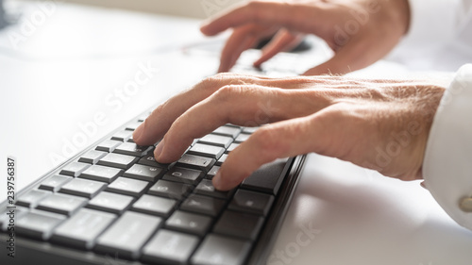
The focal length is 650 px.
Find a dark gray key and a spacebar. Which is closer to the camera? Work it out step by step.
Dark gray key: at (128, 234), depth ~ 25.9 cm
Spacebar: at (268, 176), depth ~ 30.5 cm
Depths: 25.9 < 30.5
Answer: dark gray key
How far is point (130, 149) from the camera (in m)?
0.324
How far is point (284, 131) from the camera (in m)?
0.292
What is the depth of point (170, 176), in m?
0.299
